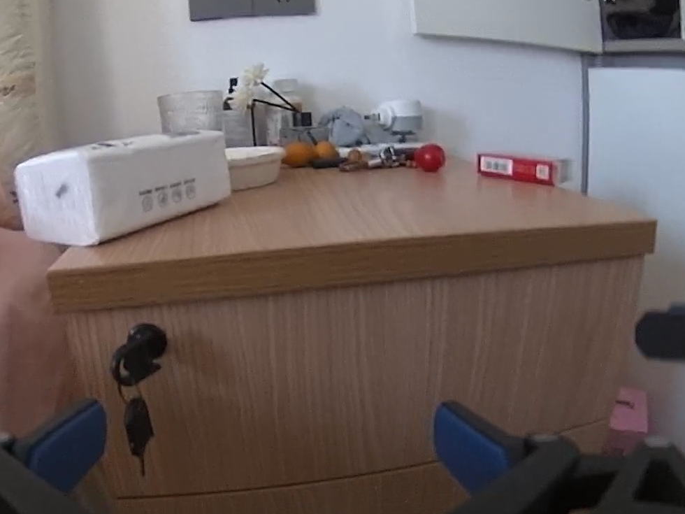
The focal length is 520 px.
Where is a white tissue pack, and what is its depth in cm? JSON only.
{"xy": [91, 193], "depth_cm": 28.6}
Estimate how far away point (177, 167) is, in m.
0.345
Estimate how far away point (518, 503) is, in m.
0.069
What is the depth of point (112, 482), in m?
0.318
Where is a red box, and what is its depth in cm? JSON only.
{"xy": [545, 171], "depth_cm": 41.3}
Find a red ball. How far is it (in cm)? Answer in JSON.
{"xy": [428, 159], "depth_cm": 50.0}
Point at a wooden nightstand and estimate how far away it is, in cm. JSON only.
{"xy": [320, 307], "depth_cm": 29.1}
